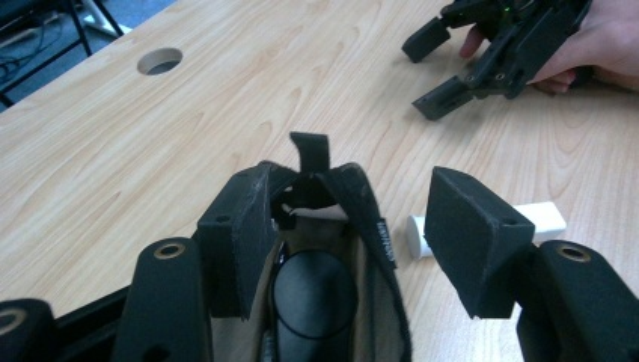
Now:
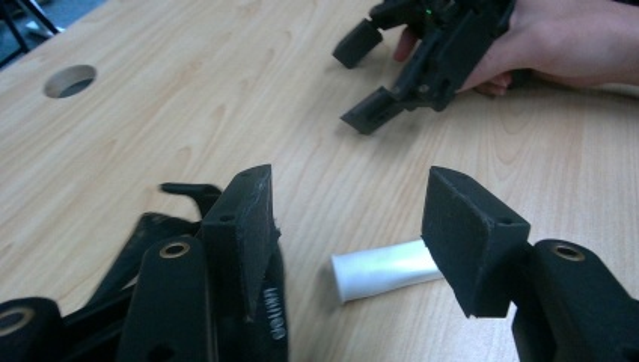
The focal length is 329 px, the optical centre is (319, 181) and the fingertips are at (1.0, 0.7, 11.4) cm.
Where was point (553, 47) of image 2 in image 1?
[624, 46]
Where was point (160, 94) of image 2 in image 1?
[241, 76]
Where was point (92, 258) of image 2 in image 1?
[189, 208]
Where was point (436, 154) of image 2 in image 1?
[499, 141]
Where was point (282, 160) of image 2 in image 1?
[356, 138]
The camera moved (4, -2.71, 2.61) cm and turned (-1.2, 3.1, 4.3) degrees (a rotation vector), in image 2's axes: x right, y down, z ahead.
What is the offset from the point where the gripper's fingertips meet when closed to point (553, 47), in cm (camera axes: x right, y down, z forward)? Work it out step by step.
In image 1: (624, 46)
Lens distortion: small
Without the rotation = (624, 46) rotated by (1.2, -3.1, -4.3) degrees = (584, 23)
Parallax in x = 584 - 553 = 31 px
Pixels from centre = 584 - 319 = 265 px
Depth = (focal length × move right - pixels from centre × move ahead) / parallax = (329 × 4 - 265 × 2.61) / 31 = (1316 - 691.65) / 31 = 624.35 / 31 = 20.1 cm
Right of the camera ≈ 14.6 cm
Down from the camera ≈ -8.3 cm
Offset = (right, down, depth) - fingertips = (14.6, -8.3, 20.1) - (1.0, 0.7, 11.4) = (13.6, -9.0, 8.7) cm
Between the fingers? no
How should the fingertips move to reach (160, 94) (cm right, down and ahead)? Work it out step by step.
In image 1: (241, 76)
Lens distortion: small
Without the rotation = (241, 76) rotated by (1.2, -3.1, -4.3) degrees = (213, 74)
Parallax in x = 213 - 160 = 53 px
Pixels from centre = 213 - 319 = -106 px
Depth = (focal length × move right - pixels from centre × move ahead) / parallax = (329 × 4 - (-106) × 2.61) / 53 = (1316 - (-276.66)) / 53 = 1592.66 / 53 = 30.1 cm
Right of the camera ≈ -14.8 cm
Down from the camera ≈ -8.1 cm
Offset = (right, down, depth) - fingertips = (-14.8, -8.1, 30.1) - (1.0, 0.7, 11.4) = (-15.8, -8.8, 18.7) cm
Between the fingers? no
